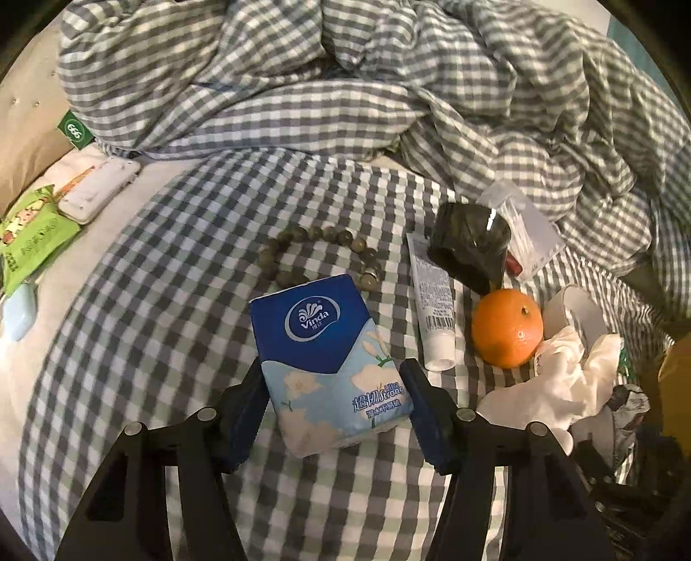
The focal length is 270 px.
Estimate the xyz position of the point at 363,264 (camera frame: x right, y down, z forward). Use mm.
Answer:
(20, -23, 193)

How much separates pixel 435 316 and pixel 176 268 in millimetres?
174

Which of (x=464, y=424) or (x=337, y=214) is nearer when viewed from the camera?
(x=464, y=424)

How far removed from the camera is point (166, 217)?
0.176 m

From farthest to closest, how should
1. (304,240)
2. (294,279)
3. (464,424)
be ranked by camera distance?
(304,240)
(294,279)
(464,424)

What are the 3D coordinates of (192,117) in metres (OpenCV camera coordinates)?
(-0.145, -0.181, 0.197)

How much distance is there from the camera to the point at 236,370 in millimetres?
133

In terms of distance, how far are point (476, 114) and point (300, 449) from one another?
33.8 centimetres

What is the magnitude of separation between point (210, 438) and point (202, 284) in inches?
4.57

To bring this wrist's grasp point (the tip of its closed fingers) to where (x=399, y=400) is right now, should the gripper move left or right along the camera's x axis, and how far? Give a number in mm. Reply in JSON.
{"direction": "right", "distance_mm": 24}

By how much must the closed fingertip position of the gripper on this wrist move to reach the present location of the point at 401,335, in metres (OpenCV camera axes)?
(0.041, -0.010, 0.032)

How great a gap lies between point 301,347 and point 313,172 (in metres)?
0.198

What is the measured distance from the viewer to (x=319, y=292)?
12.0cm

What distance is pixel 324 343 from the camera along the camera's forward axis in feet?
0.340

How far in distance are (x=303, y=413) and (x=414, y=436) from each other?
0.073 meters

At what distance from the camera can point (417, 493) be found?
10.7 centimetres

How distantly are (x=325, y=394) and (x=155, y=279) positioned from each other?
138 millimetres

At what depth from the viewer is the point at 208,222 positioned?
0.185m

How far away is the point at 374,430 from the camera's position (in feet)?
0.293

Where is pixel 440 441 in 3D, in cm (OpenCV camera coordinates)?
(3.1, 4.4, 6.7)

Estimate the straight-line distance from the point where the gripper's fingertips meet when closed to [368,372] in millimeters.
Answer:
36

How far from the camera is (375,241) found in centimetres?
20.7

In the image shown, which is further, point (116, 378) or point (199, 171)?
point (199, 171)

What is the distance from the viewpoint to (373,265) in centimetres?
19.4

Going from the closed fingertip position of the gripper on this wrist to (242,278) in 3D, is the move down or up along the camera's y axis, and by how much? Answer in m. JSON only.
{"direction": "up", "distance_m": 0.046}

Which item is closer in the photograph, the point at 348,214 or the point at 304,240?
the point at 304,240

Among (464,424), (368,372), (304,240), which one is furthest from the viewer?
(304,240)
